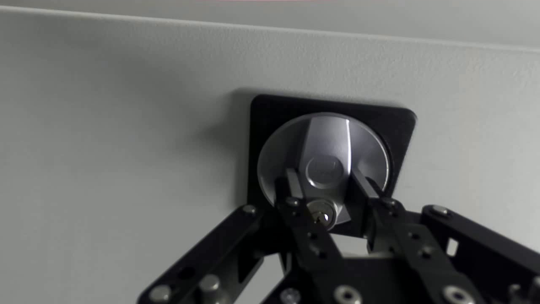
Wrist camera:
range to the spot at pixel column 460, row 145 (cm) ... 18.5
measured distance the black square plate seen at column 270, row 107 to the silver turning handle seen at column 328, row 137 (cm) ... 4.1
estimated depth of the spot at pixel column 137, row 142 (cm) ... 20.3
the silver turning handle seen at column 328, row 137 depth estimate (cm) ... 16.3
distance from the spot at pixel column 373, row 82 to the spot at pixel column 460, row 145 (cm) ... 7.0
the spot at pixel column 373, row 82 distance to camera (cm) ... 17.6
the black square plate seen at column 270, row 107 depth (cm) ... 17.8
the spot at pixel column 374, row 141 z distance from camera (cm) ... 16.8
